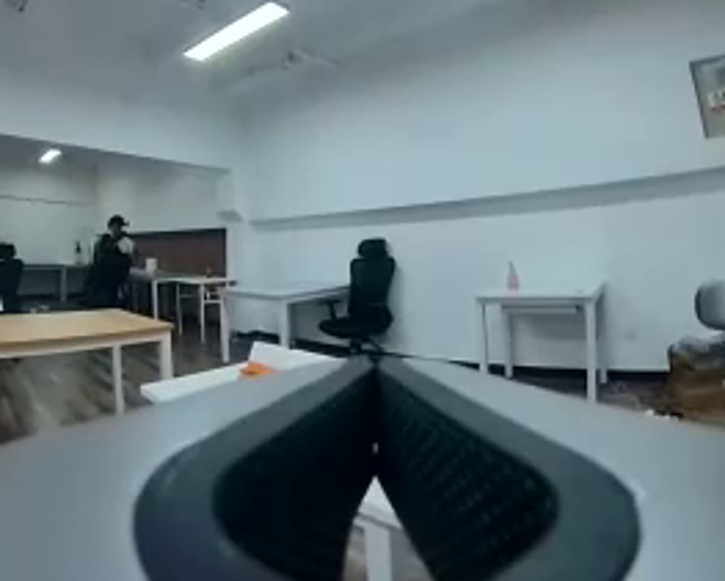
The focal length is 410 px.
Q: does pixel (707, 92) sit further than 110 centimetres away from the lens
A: yes
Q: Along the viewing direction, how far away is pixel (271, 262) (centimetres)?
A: 436.2
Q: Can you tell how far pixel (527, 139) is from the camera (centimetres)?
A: 255.7
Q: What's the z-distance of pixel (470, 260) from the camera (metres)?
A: 3.042
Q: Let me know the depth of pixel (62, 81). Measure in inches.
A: 107.4
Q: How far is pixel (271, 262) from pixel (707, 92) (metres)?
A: 4.009
